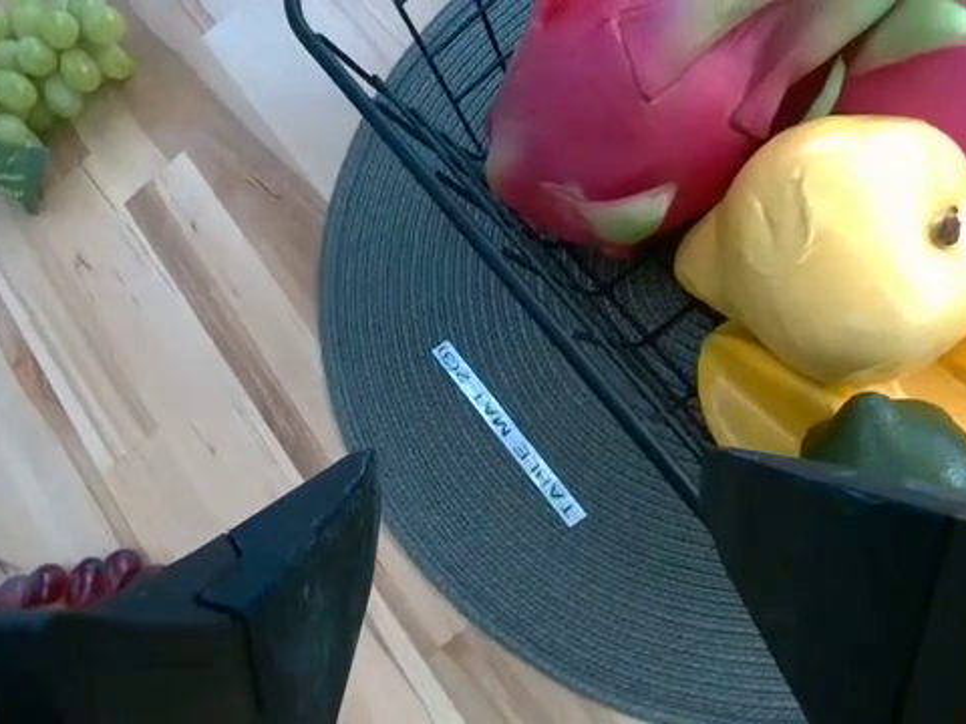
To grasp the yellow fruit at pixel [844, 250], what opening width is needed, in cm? 7.2 cm
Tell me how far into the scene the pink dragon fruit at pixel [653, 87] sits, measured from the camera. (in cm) 18.8 cm
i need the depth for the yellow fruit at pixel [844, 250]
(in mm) 165 mm
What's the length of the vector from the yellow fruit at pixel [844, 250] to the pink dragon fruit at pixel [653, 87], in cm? 7.0 cm
